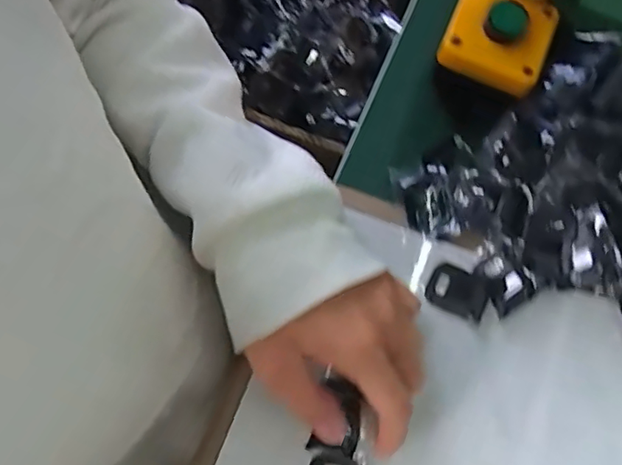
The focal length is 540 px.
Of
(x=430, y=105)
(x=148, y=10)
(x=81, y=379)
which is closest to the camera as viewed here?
(x=81, y=379)

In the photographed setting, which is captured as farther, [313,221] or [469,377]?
[469,377]

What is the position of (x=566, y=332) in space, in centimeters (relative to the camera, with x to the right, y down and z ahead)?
(16.2, 6.3, 32.4)

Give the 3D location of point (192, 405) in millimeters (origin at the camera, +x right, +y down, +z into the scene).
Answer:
(-74, 113, 380)

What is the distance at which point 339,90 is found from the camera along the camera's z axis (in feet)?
1.80

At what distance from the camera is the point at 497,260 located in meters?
0.34

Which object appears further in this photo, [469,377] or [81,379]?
[469,377]

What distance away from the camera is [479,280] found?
1.115 ft

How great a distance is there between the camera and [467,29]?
1.125 ft

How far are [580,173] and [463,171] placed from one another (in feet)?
0.26

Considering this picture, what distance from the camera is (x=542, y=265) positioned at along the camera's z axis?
329 mm

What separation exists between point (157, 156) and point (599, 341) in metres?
0.28

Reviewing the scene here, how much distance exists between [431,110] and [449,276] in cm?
12.8

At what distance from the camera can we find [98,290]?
272 mm

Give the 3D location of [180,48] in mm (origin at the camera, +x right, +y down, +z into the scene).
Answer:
(-78, -114, 343)

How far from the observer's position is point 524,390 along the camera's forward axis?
32.5 cm

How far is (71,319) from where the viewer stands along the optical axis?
262 millimetres

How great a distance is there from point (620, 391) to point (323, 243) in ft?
0.68

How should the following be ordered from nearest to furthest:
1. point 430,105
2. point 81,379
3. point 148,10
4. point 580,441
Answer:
point 81,379 < point 580,441 < point 148,10 < point 430,105

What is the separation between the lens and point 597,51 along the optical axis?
1.189ft

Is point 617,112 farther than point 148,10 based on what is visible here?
No

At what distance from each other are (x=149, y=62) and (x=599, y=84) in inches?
10.65
